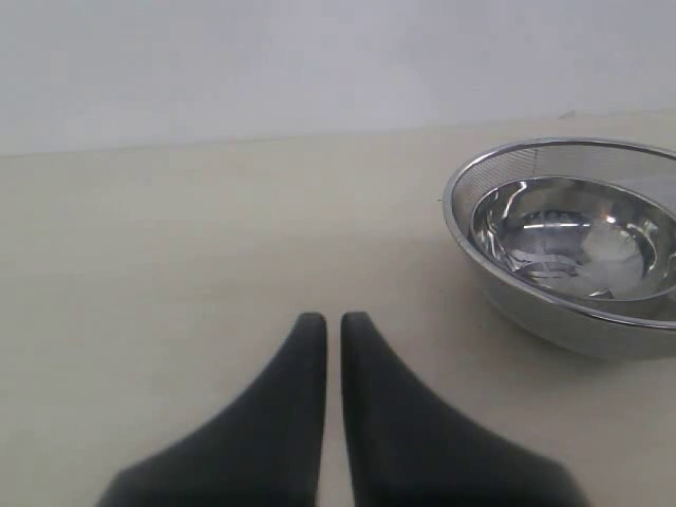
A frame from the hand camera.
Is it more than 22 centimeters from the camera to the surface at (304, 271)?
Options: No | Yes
Yes
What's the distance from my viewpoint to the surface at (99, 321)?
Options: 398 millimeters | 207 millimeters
398 millimeters
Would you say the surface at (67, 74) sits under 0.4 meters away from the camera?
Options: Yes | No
No
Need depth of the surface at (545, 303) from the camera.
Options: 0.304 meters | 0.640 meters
0.304 meters
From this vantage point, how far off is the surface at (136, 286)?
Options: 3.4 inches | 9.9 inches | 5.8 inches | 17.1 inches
17.1 inches
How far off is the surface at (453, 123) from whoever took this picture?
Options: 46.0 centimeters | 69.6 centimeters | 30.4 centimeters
69.6 centimeters
